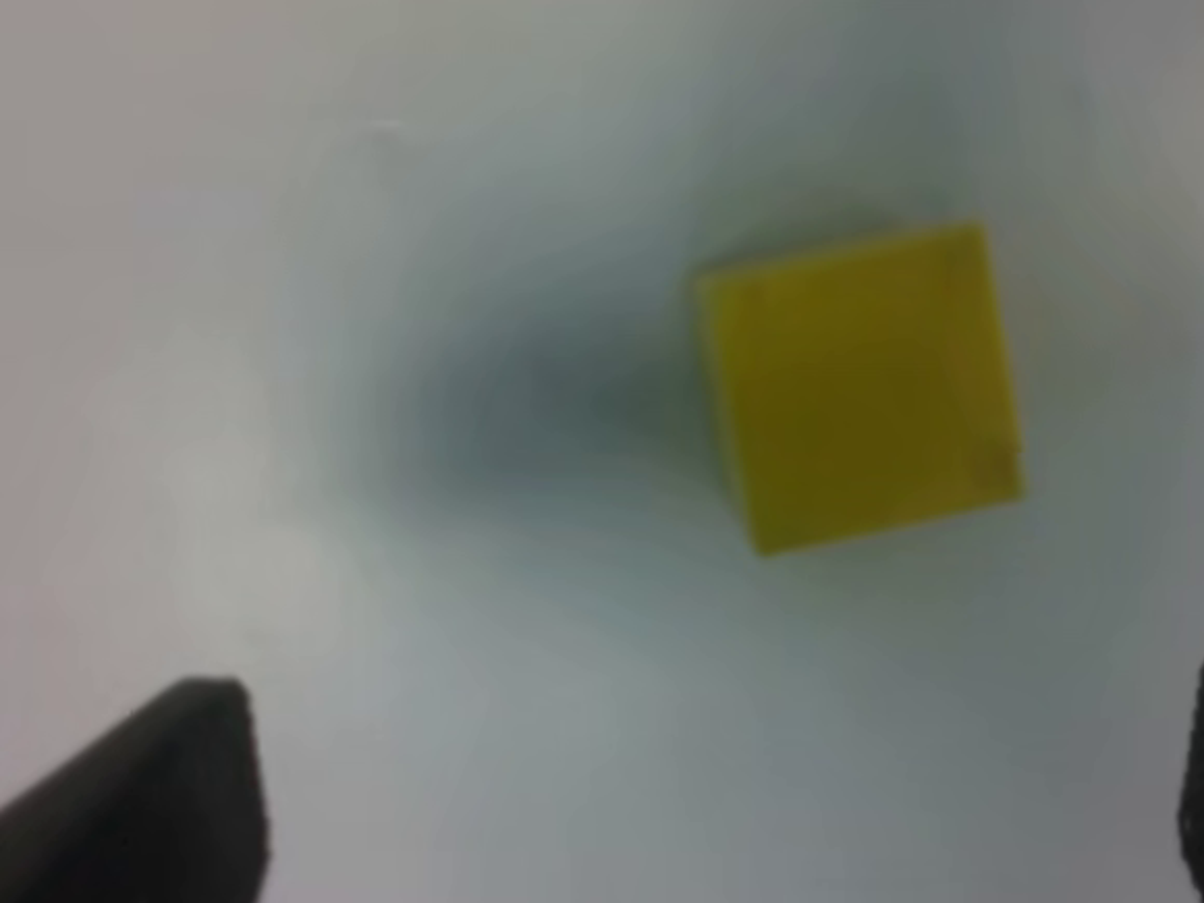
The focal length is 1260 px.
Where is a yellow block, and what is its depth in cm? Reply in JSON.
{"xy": [860, 368], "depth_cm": 18.0}
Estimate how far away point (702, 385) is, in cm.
21.7
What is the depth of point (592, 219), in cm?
21.3
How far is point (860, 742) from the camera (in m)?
0.224
